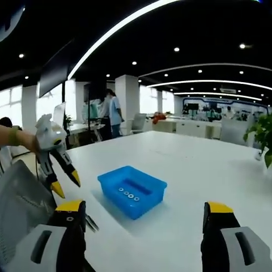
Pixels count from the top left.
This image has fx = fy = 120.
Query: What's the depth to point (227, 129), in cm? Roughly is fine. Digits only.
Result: 129
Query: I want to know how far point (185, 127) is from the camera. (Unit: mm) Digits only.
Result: 2622
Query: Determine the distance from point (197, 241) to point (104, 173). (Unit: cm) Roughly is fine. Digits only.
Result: 40
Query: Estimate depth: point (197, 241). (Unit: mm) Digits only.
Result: 139
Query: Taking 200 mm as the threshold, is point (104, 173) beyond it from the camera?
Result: yes
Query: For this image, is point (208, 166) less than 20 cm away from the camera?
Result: no
